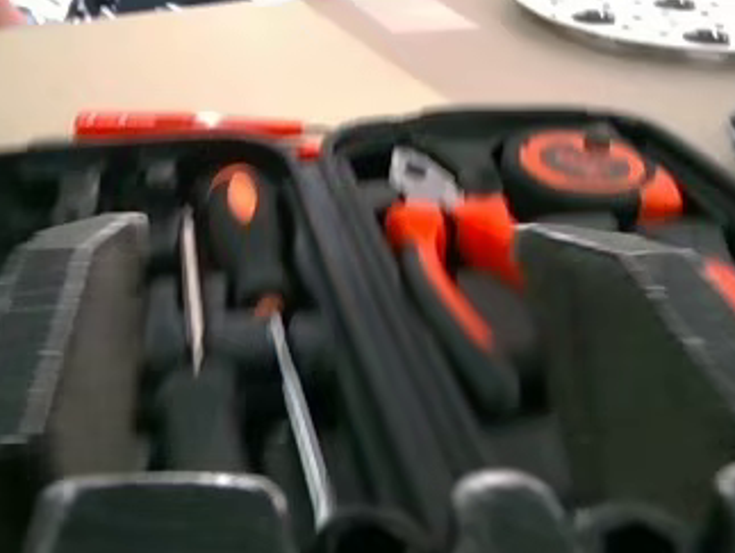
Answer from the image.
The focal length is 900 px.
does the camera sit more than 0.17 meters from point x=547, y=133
yes
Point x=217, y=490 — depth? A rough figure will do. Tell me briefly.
About 0.06 meters.
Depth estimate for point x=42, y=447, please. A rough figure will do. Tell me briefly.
0.07 meters from the camera.
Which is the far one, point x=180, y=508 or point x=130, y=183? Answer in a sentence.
Point x=130, y=183 is deeper.
